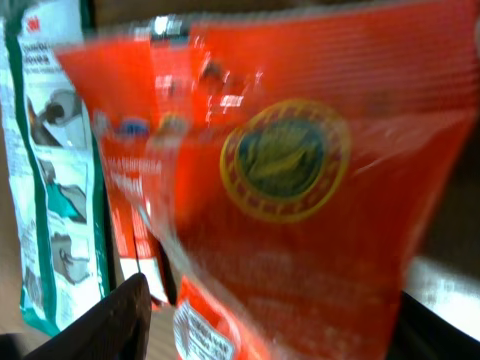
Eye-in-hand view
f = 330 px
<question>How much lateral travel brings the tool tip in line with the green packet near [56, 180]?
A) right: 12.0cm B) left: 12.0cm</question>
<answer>B) left: 12.0cm</answer>
